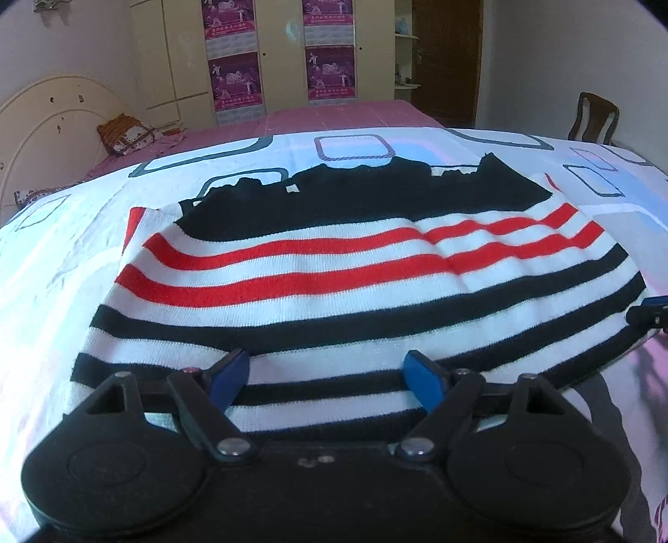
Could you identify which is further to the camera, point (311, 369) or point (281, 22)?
point (281, 22)

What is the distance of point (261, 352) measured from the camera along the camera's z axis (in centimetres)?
15.7

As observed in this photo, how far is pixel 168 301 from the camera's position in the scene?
17.8cm

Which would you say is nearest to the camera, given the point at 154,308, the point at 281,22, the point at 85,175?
the point at 154,308

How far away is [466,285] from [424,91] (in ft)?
10.163

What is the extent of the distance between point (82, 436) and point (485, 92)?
363.8cm

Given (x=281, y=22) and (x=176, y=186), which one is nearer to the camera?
(x=176, y=186)

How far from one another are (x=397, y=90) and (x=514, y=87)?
3.851 ft

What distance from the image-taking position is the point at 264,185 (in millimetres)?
300

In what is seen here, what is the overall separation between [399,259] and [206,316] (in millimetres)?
125

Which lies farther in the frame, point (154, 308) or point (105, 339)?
point (154, 308)

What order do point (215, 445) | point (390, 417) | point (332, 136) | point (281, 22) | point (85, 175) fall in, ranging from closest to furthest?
point (215, 445), point (390, 417), point (332, 136), point (85, 175), point (281, 22)

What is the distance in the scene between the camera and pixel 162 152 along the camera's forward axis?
1408 millimetres

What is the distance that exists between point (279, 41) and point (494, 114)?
2211 mm

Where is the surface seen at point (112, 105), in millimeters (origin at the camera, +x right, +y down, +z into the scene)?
(-1329, -1089, 1323)

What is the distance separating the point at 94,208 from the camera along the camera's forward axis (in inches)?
12.96

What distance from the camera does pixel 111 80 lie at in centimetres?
126.4

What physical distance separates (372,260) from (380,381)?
0.275 ft

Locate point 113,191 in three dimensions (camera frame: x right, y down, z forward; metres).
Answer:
(-0.316, -0.134, 0.364)

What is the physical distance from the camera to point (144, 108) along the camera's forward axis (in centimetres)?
180.2

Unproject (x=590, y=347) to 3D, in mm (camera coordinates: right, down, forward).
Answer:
(167, 41, 142)

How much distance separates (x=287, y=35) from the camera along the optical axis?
5.701 ft

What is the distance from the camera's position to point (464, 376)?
0.319ft
